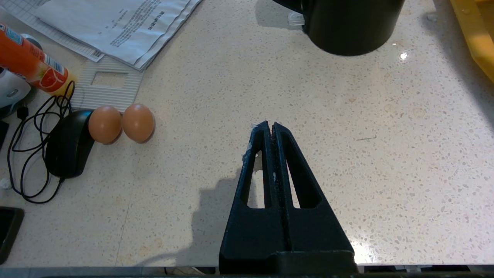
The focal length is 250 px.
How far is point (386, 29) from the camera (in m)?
0.345
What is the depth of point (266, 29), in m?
0.424
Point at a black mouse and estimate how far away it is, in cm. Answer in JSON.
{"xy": [69, 142], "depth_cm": 37.7}
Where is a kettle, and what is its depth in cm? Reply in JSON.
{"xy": [349, 23], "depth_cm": 32.6}
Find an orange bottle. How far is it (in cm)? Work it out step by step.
Position in the image: (34, 66)
Edges: (22, 78), (39, 47)
Span in pixels = sqrt((39 - 22)^2 + (78 - 47)^2) = 35 px
Physical span ≈ 5.5 cm
Depth = focal length * physical span / span in pixels = 250 * 5.5 / 35 = 39.3 cm
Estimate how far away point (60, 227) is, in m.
0.359
